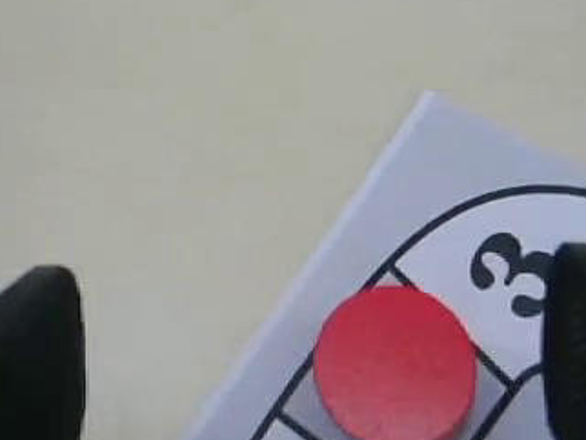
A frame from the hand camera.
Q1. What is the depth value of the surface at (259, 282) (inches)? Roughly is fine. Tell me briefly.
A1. 10 inches, roughly.

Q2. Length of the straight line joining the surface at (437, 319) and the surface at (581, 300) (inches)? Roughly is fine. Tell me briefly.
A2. Close to 4 inches.

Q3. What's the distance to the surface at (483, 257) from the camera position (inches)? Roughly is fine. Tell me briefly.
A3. About 10 inches.

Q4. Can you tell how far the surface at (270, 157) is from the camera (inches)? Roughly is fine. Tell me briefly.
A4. Looks like 11 inches.

